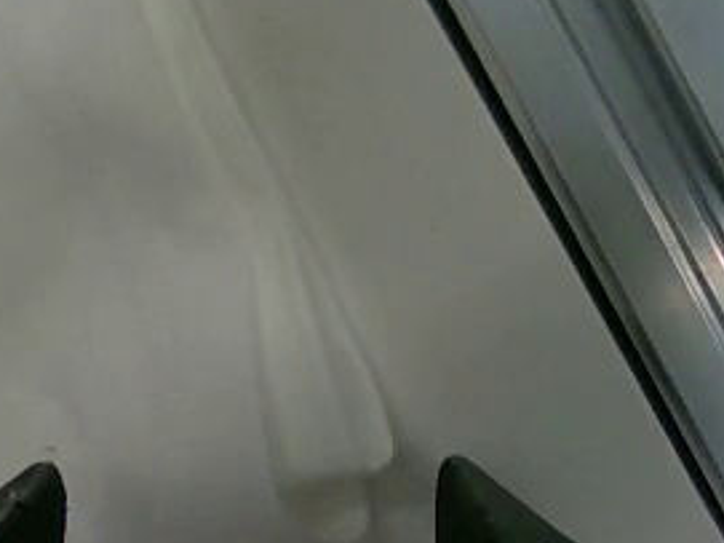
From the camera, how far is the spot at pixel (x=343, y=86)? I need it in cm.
Roughly 14.3 cm
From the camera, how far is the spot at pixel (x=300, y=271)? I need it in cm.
Roughly 15.0 cm
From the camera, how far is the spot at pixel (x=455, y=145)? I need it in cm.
Roughly 14.2 cm
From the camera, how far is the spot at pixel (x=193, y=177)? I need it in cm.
Roughly 15.1 cm
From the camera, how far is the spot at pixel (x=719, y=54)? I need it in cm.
Roughly 13.0 cm
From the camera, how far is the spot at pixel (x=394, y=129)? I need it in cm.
Roughly 14.3 cm
